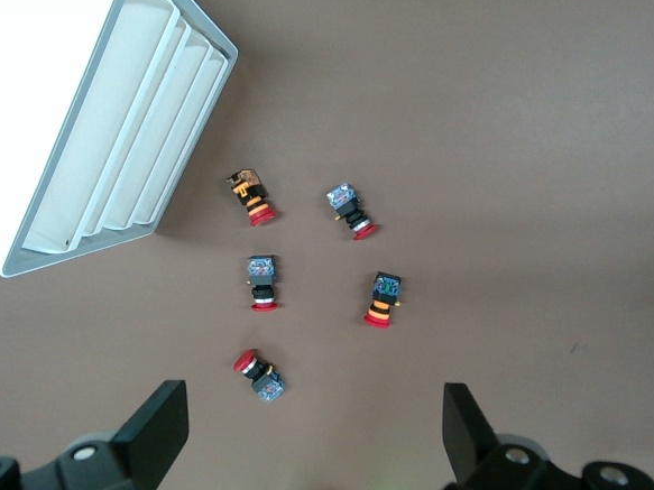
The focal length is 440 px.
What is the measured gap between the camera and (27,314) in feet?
2.22

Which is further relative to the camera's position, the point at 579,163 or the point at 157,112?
the point at 579,163

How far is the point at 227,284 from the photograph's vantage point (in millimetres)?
654

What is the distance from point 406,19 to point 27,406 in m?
0.82

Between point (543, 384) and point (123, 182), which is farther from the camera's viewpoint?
point (543, 384)

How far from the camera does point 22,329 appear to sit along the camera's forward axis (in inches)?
26.83

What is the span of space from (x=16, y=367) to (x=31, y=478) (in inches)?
28.67

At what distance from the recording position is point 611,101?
1.914 feet

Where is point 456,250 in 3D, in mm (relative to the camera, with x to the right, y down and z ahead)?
(188, 8, 628)

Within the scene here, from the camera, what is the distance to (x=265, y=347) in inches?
26.26

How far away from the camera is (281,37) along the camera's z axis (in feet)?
1.94

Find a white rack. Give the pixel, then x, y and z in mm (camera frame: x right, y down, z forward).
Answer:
[104, 139], at (-199, -95, 394)

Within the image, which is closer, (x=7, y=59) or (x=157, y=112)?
(x=7, y=59)

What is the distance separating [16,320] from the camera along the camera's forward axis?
679 mm

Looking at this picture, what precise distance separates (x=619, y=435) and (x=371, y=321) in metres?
0.44

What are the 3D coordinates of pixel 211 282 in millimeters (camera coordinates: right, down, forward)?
(-172, 55, 654)

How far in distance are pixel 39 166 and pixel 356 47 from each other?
417mm

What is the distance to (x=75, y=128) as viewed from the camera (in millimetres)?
353
